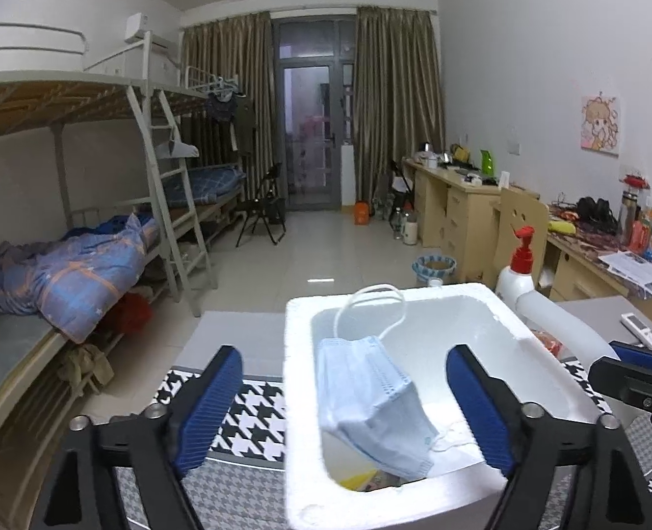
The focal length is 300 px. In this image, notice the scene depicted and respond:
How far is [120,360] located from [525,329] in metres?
1.852

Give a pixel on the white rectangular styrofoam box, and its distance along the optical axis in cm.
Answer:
(302, 489), 10.0 cm

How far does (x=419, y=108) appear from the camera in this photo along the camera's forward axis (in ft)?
10.537

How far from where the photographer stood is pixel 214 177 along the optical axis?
3121 mm

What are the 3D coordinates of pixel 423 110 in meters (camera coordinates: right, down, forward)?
(1.162, -1.890, 3.206)

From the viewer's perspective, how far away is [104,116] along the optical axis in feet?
6.055

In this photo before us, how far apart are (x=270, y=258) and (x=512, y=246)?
6.401ft

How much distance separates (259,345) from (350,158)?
3.525 metres

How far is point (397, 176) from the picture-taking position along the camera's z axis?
2996 millimetres

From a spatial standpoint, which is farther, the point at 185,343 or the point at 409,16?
the point at 409,16

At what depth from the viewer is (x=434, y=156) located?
265.0 centimetres

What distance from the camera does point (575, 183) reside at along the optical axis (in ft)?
3.979

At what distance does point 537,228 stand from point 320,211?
10.530ft

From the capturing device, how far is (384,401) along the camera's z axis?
127mm

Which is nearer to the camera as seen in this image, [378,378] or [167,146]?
[378,378]

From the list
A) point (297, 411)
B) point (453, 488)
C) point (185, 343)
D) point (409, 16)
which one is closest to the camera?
point (453, 488)

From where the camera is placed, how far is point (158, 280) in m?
2.056

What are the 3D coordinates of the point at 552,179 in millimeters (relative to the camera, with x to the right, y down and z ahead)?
(1390, -537, 1429)
